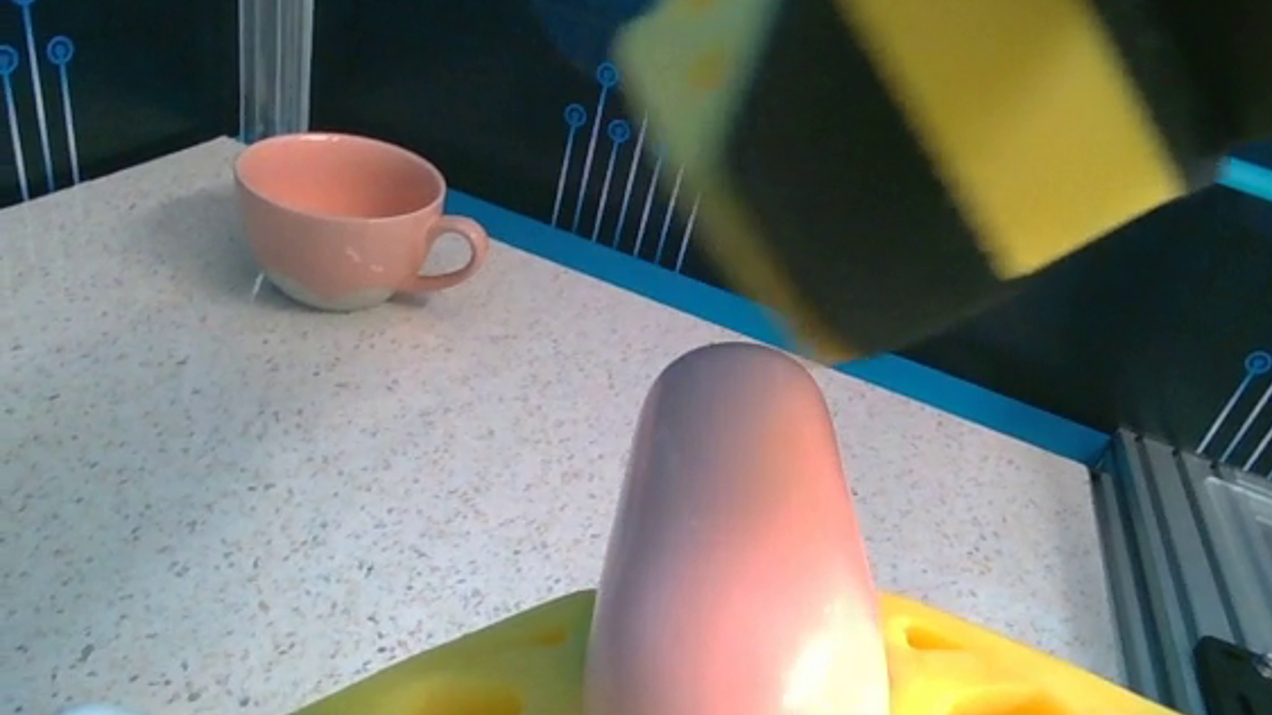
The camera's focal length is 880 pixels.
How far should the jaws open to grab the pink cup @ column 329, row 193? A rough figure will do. approximately 110 mm
